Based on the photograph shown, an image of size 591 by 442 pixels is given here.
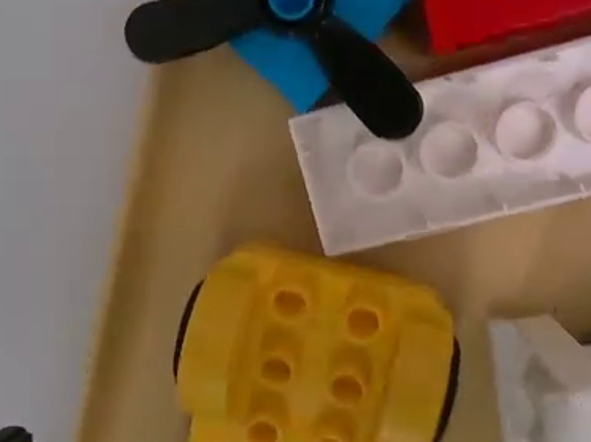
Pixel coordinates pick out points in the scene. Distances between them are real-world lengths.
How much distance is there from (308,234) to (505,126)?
0.05m

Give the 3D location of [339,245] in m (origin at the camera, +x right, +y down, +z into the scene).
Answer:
(0.010, 0.006, 0.140)

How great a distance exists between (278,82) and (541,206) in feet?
0.20

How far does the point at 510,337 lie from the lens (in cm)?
14.1

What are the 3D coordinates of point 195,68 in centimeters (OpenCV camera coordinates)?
(-2.4, -3.6, 14.8)

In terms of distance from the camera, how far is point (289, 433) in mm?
140

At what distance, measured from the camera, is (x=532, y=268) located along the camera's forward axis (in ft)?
0.48

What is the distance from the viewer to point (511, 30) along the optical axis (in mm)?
108

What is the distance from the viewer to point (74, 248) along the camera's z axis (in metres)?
0.16

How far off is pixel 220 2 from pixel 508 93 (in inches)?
2.44

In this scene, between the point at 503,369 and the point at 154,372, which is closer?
the point at 503,369

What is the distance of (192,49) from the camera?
12.3cm

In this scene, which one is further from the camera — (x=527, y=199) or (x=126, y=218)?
(x=126, y=218)

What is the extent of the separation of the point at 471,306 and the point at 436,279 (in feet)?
0.04

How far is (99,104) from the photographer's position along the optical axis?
0.506ft

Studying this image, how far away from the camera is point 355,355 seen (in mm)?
135

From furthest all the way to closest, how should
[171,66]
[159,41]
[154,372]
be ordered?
1. [154,372]
2. [171,66]
3. [159,41]

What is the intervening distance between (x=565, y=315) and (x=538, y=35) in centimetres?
6.7

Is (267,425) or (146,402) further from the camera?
(146,402)

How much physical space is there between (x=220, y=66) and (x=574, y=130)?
0.266ft

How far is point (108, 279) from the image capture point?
6.10 inches

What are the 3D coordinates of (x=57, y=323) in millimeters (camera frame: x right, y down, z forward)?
(-65, 28, 169)

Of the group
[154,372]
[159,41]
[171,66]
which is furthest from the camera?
[154,372]
